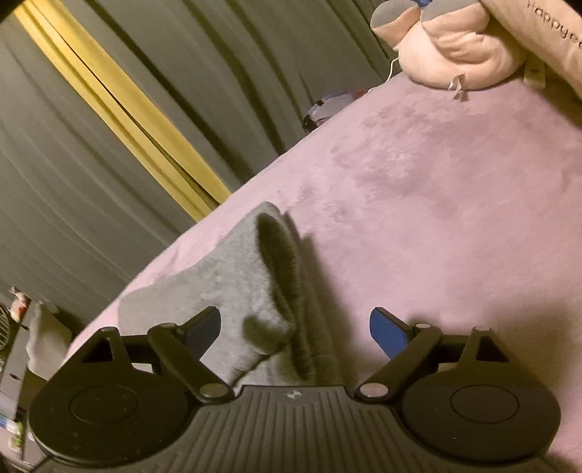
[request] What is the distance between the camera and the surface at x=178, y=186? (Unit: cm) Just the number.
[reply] 105.1
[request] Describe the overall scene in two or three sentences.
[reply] A crumpled grey cloth lies on a pink fabric surface, with a black gripper reaching in from the bottom. Behind it is a grey panel crossed by a yellow strip. A soft, peach-coloured stuffed item sits at the upper right.
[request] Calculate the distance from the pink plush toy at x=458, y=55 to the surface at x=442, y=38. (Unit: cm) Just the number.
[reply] 3.1
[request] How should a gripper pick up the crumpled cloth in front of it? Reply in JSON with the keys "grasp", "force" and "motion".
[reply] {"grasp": "pinch a raised fold", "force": "gentle but firm", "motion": "lift slowly straight up"}
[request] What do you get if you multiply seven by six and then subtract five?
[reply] The result is 37.
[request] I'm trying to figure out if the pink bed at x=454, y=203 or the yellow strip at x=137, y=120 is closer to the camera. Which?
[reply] pink bed
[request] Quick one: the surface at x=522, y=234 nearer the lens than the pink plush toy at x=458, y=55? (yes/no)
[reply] yes
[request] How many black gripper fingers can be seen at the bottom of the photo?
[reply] Two gripper fingers
